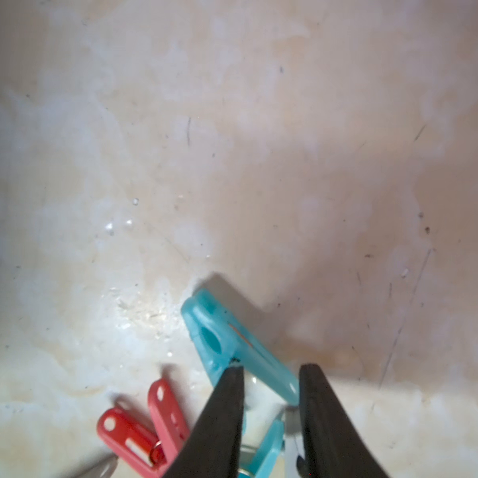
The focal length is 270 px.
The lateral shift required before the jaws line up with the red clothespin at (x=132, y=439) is 6cm left.
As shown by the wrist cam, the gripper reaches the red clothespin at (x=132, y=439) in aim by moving down.
